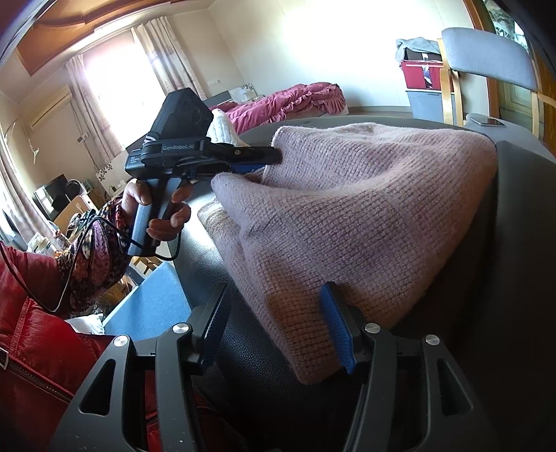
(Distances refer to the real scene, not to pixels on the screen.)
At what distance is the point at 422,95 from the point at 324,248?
221.6 centimetres

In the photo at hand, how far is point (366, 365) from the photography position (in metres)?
0.061

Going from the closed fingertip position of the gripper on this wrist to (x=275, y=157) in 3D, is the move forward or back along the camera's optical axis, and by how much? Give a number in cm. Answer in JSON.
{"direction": "forward", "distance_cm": 4.6}

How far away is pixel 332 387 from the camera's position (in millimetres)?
101

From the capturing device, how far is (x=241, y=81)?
3128 mm

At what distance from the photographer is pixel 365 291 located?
0.108 meters

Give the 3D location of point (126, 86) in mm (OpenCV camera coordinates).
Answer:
(-2067, -2056, 1940)

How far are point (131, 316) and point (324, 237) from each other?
0.776m

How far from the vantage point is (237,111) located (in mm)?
1499

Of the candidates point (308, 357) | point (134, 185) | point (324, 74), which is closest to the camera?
point (308, 357)

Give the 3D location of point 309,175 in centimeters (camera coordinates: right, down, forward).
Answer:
(2.8, -4.3, 15.8)

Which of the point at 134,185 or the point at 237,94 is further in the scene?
the point at 237,94

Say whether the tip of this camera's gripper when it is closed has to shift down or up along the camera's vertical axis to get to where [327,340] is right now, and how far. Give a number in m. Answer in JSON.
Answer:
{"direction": "down", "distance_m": 0.022}

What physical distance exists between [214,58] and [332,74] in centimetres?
205.8

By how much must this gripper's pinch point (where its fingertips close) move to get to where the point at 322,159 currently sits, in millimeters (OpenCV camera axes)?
(36, -91, 21)

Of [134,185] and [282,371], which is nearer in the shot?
[282,371]

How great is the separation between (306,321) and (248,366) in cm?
6.5

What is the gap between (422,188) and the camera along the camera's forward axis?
0.099 metres

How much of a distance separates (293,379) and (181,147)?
18.3 cm

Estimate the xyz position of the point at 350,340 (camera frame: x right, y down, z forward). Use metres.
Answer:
(0.029, 0.041, 0.070)

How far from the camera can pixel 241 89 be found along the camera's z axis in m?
3.044

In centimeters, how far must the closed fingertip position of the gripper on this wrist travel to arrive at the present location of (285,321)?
2.3

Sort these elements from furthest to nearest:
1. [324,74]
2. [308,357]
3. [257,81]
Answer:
[257,81] > [324,74] > [308,357]

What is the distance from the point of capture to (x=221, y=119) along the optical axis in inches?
19.85

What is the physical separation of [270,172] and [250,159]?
0.94 inches

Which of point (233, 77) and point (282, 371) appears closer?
point (282, 371)

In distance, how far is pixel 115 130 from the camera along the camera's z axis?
2085 mm
